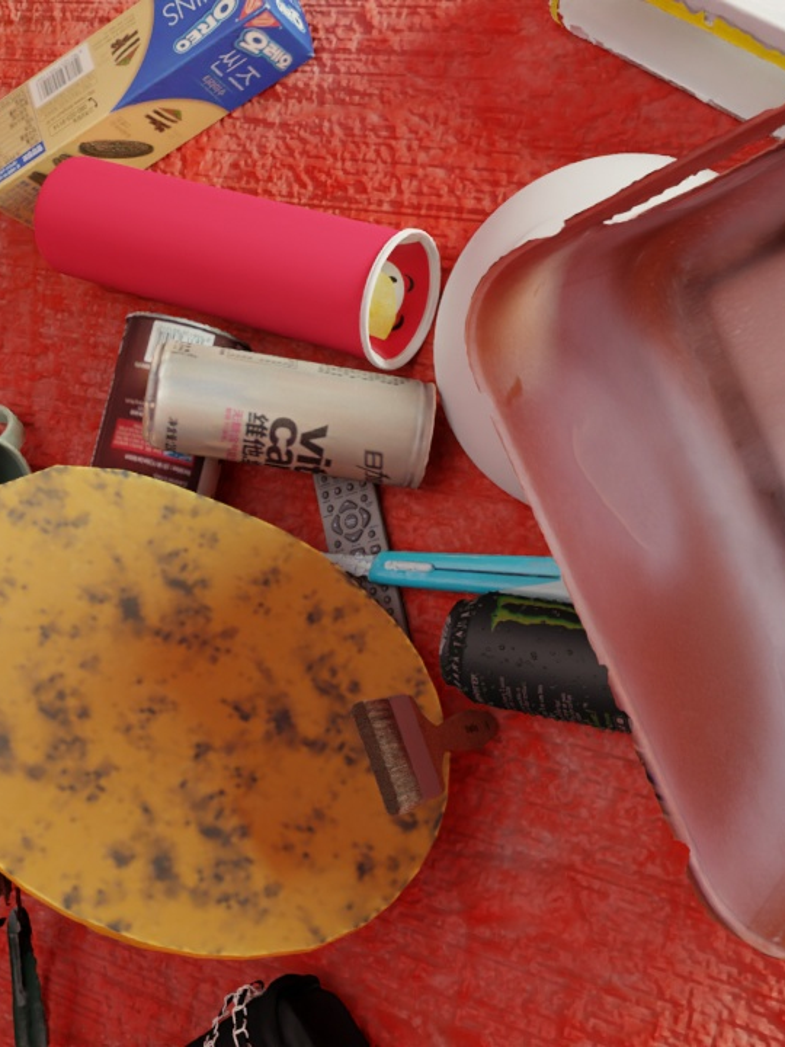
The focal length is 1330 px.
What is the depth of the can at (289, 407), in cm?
64.5
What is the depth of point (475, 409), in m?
0.576
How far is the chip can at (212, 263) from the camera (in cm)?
70.4
